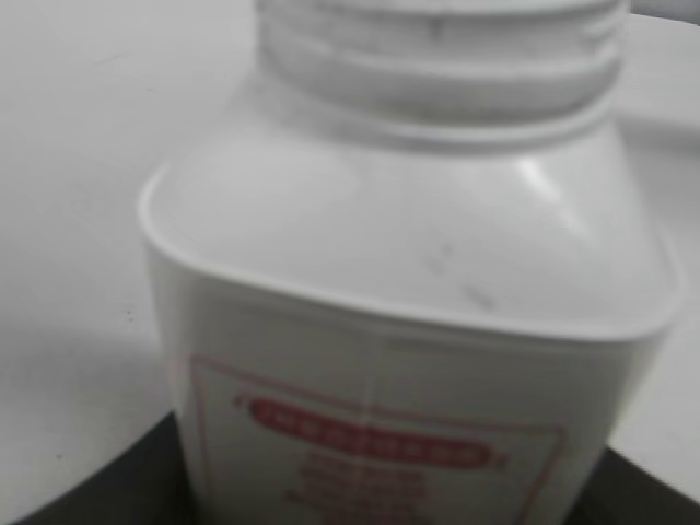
**Estimate the true distance between point x=53, y=478 and point x=106, y=280.
(A) 6.7 cm
(B) 4.7 cm**
A

**Distance to point x=143, y=270 exceeds distance to point x=53, y=478 by how much?
(A) 8.3 cm
(B) 5.2 cm**
B

**Compared with point x=651, y=400, is point x=171, y=114 farther from the camera?
(A) Yes
(B) No**
A

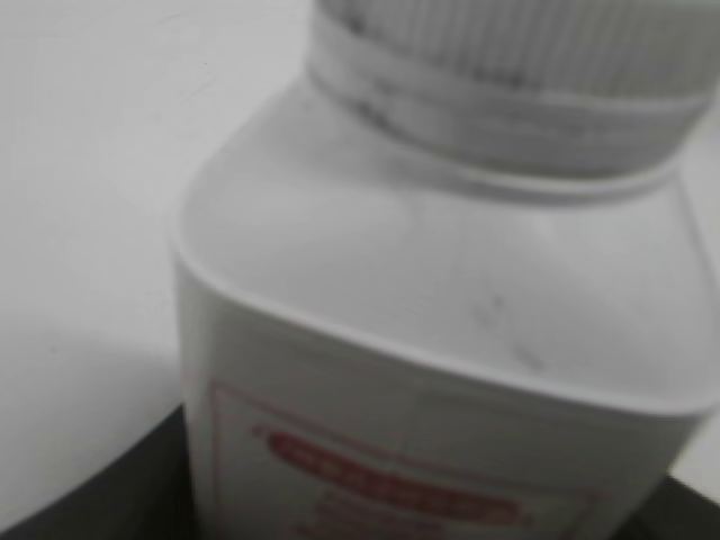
**Estimate the true distance between point x=1, y=339 and point x=9, y=125.
(A) 1.5 cm
(B) 9.5 cm
(C) 5.1 cm
(D) 2.8 cm**
B

**Distance to point x=284, y=34 exceeds distance to point x=60, y=254 by how much?
(A) 24.4 cm
(B) 6.2 cm
(C) 12.3 cm
(D) 3.1 cm**
C

**Compared with point x=1, y=339, is point x=9, y=125 farther from the camera?
(A) Yes
(B) No**
A

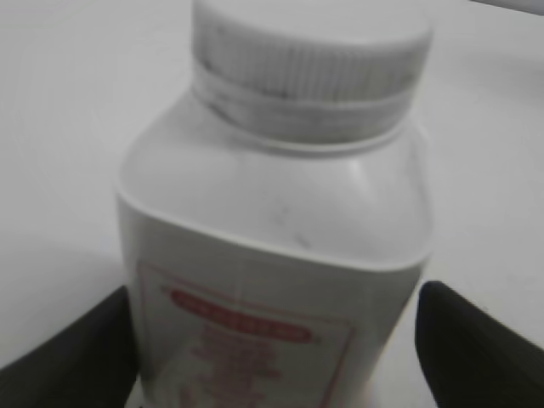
**Estimate the true distance between point x=80, y=104 and point x=489, y=128.
(A) 25.9 cm
(B) 43.3 cm
(C) 15.5 cm
(D) 72.3 cm**
A

**Distance to point x=489, y=128 exceeds distance to point x=17, y=123 by how much?
(A) 6.2 cm
(B) 9.4 cm**
A

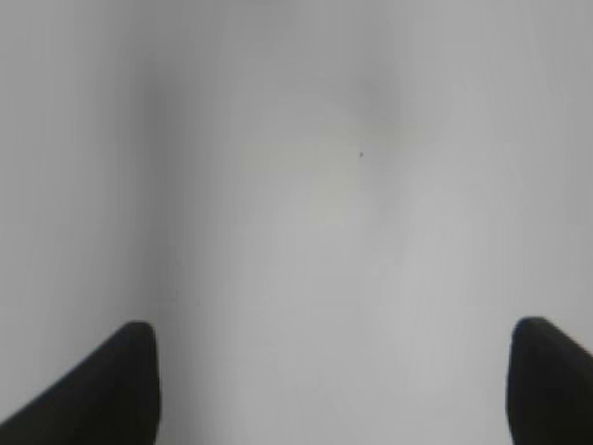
**Estimate the true distance between point x=55, y=397 and point x=19, y=162.
(A) 43.6 cm
(B) 24.8 cm**
B

